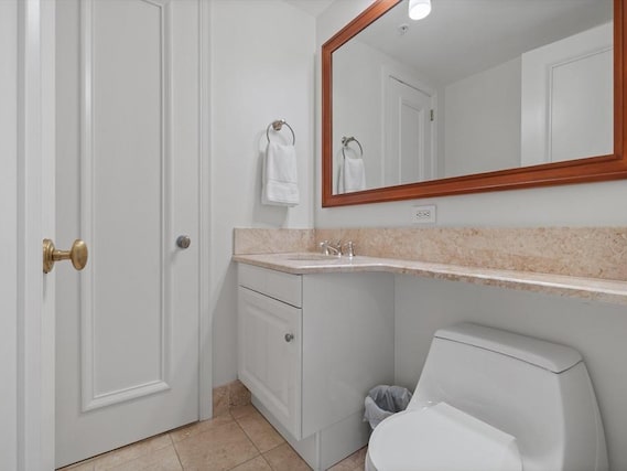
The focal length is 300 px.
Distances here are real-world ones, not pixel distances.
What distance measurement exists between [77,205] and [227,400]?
116 centimetres

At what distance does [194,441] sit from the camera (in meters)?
1.33

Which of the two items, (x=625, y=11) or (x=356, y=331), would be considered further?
(x=356, y=331)

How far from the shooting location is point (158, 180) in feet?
4.54

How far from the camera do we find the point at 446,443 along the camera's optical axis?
2.66ft

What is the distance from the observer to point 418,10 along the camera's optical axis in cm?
139

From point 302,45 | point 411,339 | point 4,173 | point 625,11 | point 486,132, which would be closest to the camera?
point 4,173

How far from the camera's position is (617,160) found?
0.86 meters

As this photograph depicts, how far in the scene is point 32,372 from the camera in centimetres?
43

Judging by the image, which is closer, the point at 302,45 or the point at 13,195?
the point at 13,195

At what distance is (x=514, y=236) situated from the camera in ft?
3.48

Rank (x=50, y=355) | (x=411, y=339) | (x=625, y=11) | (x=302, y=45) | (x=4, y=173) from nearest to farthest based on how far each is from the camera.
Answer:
(x=4, y=173) → (x=50, y=355) → (x=625, y=11) → (x=411, y=339) → (x=302, y=45)

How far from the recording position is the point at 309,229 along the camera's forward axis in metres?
1.88

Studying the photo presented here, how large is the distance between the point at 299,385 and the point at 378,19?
5.70ft

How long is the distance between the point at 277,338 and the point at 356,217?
30.5 inches

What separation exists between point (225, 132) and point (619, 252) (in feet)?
5.24

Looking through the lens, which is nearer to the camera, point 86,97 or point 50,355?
point 50,355

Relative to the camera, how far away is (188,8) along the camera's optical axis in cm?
144

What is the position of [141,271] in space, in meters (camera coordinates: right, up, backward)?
(-0.77, -0.16, -1.34)

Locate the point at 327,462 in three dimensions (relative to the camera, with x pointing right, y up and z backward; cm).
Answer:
(6, -90, -121)

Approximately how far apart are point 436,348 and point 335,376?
0.40 m

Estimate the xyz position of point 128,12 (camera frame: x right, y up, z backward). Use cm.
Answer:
(-81, 97, -130)

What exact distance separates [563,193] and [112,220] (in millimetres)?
1666
